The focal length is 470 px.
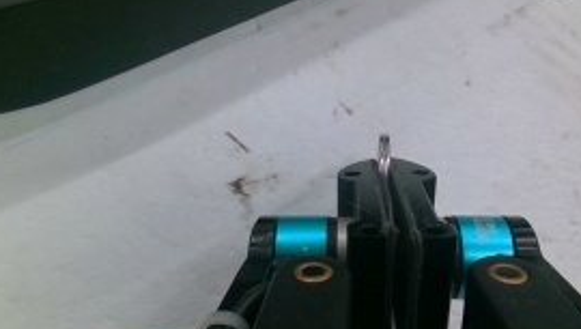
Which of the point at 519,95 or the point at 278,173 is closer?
the point at 278,173

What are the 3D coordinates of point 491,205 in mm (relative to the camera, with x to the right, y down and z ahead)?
(59, 12, 130)

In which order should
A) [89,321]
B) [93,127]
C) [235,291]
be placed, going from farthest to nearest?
[93,127]
[89,321]
[235,291]

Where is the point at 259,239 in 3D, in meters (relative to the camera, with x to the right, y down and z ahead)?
(-0.005, 0.013, 0.083)

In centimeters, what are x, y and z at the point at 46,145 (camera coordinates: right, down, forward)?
(-5.9, -0.4, 12.1)

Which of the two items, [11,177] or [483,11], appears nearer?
[11,177]

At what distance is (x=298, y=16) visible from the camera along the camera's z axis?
0.518 feet

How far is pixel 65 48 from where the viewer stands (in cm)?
11.8

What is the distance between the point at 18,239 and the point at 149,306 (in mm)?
33

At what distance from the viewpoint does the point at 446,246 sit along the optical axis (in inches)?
2.97

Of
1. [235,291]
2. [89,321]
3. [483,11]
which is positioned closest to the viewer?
[235,291]

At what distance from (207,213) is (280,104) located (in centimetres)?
4.0

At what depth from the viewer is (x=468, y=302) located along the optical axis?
71 mm

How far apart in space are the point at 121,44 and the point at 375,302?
93 mm

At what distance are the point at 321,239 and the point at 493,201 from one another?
0.239 feet

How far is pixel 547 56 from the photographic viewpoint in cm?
16.8

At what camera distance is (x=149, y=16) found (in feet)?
0.415

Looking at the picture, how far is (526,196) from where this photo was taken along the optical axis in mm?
134

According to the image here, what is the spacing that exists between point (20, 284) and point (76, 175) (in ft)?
0.091

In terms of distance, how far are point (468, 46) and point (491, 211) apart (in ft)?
0.216

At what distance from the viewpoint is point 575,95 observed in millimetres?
160

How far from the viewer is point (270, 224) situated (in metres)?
0.085
